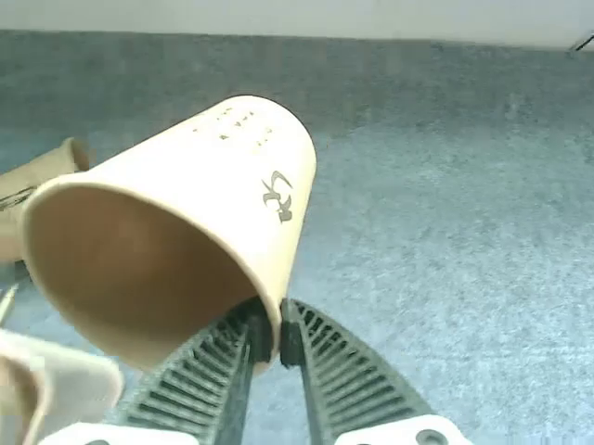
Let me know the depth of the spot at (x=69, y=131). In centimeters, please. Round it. 35 centimeters
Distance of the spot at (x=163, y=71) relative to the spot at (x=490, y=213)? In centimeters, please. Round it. 33 centimeters
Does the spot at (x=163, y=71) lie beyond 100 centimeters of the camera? No
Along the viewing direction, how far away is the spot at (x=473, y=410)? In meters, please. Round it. 0.32 meters
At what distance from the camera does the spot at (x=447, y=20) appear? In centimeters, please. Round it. 41 centimeters
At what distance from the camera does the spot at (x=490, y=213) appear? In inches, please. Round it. 15 inches
